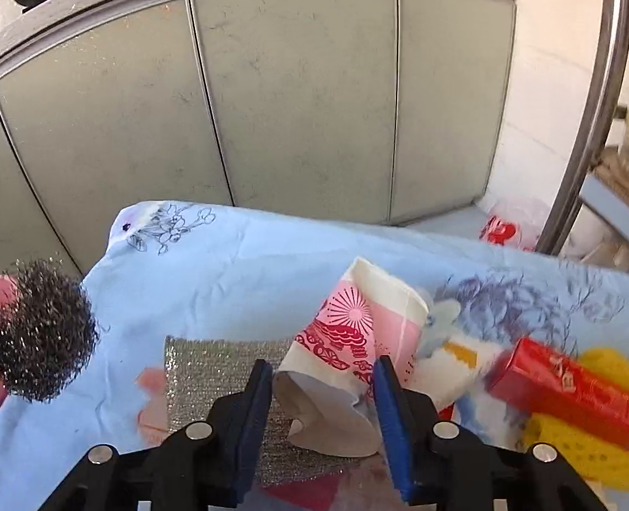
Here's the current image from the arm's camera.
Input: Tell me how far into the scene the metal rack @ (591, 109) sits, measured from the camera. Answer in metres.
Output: Roughly 0.264 m.
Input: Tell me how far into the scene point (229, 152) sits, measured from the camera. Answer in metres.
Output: Roughly 0.632 m.
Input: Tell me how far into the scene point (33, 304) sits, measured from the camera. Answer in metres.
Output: Roughly 0.092 m.
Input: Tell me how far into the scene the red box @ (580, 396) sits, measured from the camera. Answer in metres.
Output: Roughly 0.119 m.
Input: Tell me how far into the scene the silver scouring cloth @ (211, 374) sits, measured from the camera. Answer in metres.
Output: Roughly 0.142 m.
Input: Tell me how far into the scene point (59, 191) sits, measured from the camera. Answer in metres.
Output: Roughly 0.520 m.
